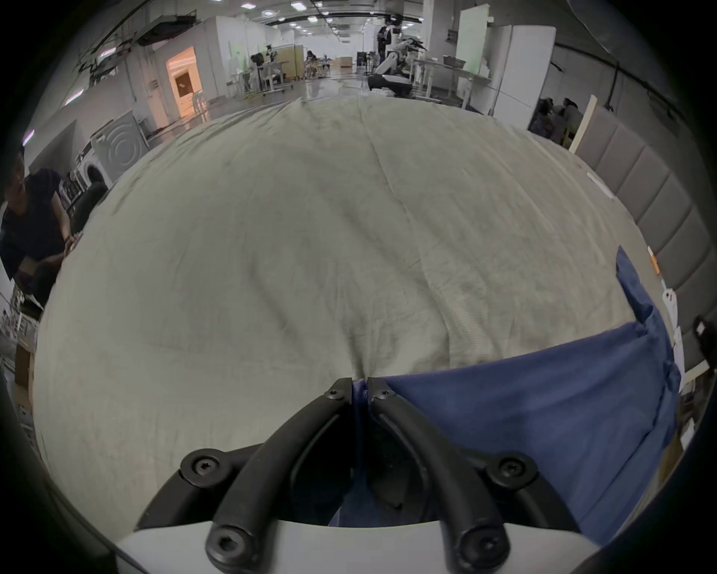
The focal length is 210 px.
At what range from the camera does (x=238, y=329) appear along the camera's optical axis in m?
0.12

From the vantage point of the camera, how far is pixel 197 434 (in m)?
0.09

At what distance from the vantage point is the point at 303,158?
0.23m

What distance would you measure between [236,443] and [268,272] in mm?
114

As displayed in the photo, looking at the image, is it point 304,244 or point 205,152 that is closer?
point 304,244

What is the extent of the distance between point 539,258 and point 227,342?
27.6cm

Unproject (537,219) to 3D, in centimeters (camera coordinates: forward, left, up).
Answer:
(19.3, -22.0, 8.4)

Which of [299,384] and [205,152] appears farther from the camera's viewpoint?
[205,152]

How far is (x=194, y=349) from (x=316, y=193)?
0.556 feet

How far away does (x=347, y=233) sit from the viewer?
164 mm

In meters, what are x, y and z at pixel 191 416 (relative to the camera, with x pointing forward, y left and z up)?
(0.090, 0.105, -0.081)

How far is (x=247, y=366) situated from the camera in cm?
11.0

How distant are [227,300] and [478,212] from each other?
0.24m

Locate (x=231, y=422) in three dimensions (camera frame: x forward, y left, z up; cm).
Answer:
(9.2, 7.3, -7.8)

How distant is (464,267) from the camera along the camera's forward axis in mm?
150

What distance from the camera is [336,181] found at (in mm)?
202

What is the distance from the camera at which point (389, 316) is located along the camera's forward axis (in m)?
0.13

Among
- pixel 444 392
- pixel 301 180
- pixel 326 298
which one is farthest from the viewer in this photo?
pixel 301 180

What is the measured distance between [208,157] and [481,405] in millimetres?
479

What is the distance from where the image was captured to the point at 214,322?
0.12 m

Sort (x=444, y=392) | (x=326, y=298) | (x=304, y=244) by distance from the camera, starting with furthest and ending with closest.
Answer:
(x=304, y=244), (x=326, y=298), (x=444, y=392)

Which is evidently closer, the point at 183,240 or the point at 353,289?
the point at 353,289

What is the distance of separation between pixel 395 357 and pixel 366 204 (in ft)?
0.44
